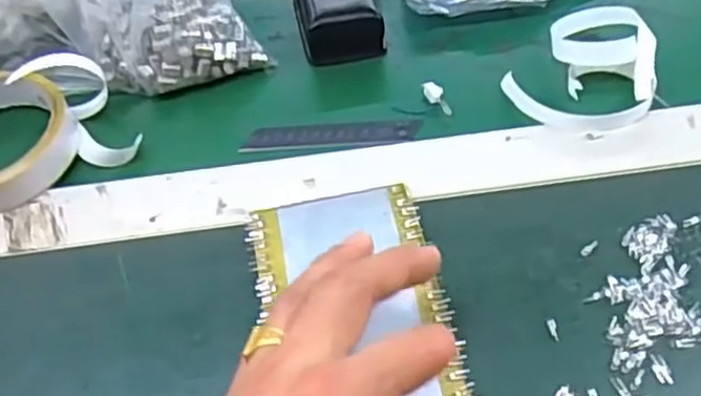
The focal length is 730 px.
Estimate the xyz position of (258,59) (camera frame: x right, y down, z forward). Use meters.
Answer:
(-0.056, -0.084, 0.447)

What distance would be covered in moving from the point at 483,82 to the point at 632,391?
19.7cm

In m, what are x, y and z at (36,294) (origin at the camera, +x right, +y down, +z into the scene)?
(-0.153, 0.047, 0.359)

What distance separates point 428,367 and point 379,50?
0.855ft

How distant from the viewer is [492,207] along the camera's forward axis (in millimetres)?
371

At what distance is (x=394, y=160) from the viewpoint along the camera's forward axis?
39.6cm

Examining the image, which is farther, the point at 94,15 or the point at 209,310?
the point at 94,15

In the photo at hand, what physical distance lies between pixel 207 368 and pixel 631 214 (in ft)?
0.718

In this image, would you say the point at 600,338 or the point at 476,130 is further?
the point at 476,130

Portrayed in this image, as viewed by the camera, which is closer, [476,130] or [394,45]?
[476,130]

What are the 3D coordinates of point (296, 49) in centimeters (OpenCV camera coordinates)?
(-3.4, -9.4, 46.8)

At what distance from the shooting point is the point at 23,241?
38.2 cm

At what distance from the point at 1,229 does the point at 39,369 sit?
9.0 centimetres

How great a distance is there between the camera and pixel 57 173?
1.326 ft

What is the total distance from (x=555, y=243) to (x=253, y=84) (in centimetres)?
20.9

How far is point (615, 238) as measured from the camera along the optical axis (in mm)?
356

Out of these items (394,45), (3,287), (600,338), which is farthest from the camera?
(394,45)

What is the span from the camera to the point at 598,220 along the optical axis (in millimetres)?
363

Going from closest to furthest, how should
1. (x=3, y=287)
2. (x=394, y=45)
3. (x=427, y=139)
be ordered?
(x=3, y=287) < (x=427, y=139) < (x=394, y=45)

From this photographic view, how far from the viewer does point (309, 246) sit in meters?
0.359

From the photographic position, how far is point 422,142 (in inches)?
15.95

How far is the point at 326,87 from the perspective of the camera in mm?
450
